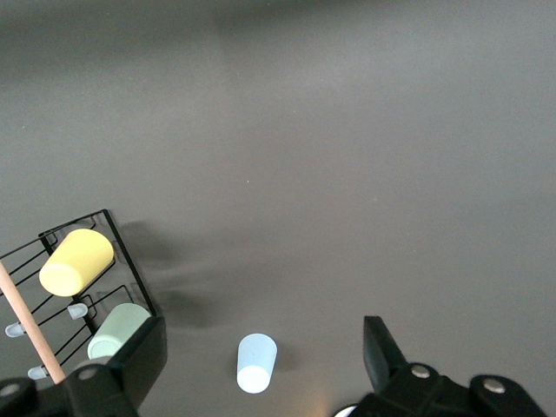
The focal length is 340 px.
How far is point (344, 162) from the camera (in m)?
0.57
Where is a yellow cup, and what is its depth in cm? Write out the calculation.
Pixel: (83, 254)
Edges: (58, 246), (92, 280)
Size in the image = √((92 - 58)² + (280 - 246)²) = 48 px
Actual size ≈ 7.2 cm
Distance from the camera = focal length · actual size / size in the image = 340 · 7.2 / 48 = 51.0 cm
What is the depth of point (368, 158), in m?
0.57
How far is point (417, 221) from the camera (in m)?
0.60
